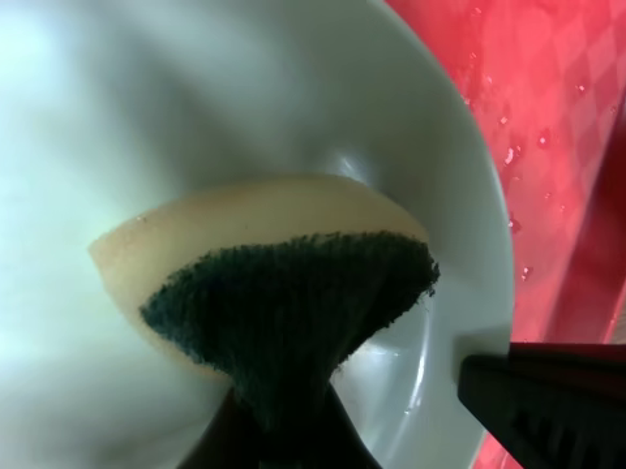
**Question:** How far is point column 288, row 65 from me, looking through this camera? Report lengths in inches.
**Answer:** Looks like 3.0 in.

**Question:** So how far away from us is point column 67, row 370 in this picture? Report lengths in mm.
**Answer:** About 77 mm.

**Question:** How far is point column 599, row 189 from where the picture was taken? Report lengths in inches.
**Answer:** Estimated at 6.2 in.

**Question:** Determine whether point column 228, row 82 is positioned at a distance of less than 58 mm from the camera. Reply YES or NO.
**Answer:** NO.

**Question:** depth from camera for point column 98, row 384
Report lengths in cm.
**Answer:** That's 8.1 cm.

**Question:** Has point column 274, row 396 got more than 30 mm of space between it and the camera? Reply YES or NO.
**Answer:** YES.

